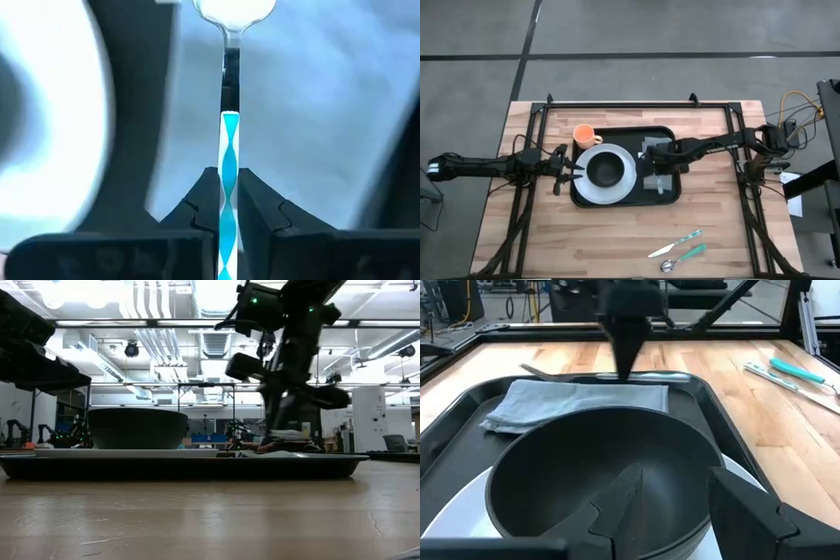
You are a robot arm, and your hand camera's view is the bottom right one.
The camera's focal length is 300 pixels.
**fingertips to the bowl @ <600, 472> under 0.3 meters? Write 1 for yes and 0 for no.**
1

